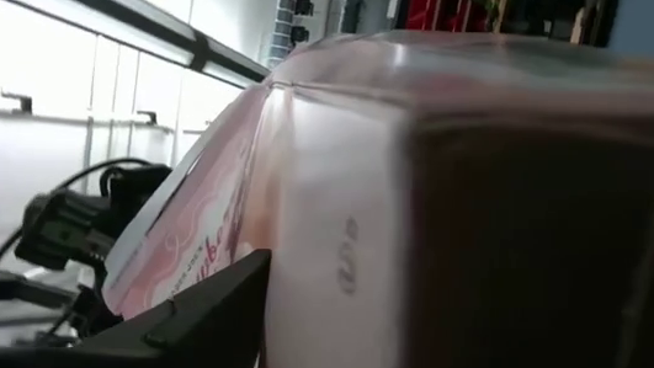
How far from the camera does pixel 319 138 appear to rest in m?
0.09

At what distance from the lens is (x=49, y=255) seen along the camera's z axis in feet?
0.95

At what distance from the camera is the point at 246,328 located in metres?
0.09

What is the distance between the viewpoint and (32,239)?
28.7 cm

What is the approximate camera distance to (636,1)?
1.660 ft

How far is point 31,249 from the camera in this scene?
0.29 metres

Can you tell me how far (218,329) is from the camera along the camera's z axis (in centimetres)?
7.3
